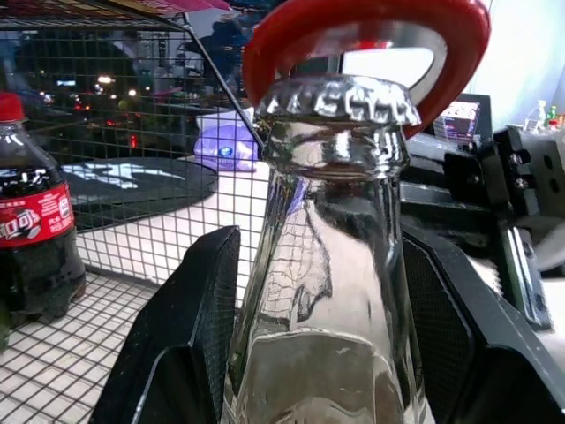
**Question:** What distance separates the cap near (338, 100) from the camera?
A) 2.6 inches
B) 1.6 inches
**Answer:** A

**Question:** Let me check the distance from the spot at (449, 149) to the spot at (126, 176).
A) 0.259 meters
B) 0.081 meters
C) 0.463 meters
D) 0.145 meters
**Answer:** C

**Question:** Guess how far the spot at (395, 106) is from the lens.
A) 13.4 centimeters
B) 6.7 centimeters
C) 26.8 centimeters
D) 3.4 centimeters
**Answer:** B

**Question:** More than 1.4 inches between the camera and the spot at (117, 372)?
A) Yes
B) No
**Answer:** A

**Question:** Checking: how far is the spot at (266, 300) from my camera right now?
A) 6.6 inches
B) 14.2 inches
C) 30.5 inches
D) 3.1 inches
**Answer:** D

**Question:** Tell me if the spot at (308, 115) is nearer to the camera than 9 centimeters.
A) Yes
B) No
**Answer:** A

